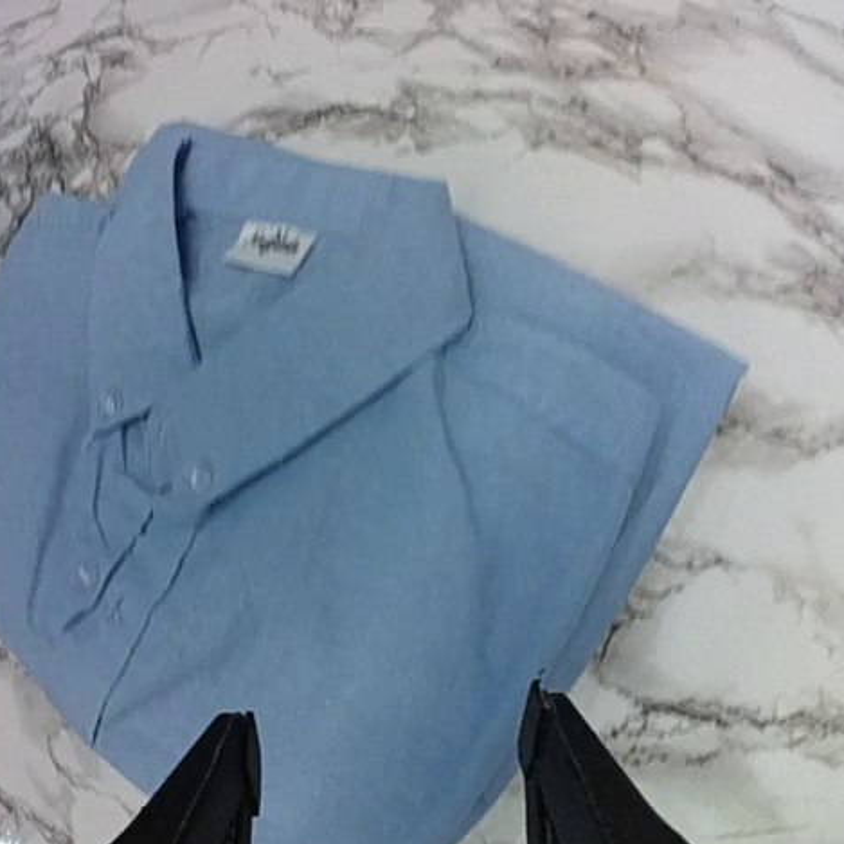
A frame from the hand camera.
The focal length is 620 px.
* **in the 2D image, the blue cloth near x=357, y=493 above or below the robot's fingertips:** above
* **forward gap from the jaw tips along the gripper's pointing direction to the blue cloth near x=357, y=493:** 9.5 cm
